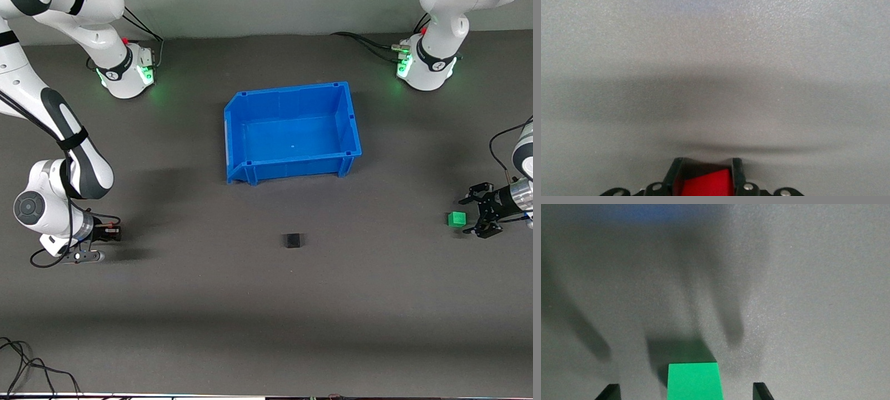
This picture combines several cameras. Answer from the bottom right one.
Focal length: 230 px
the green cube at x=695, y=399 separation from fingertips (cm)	3
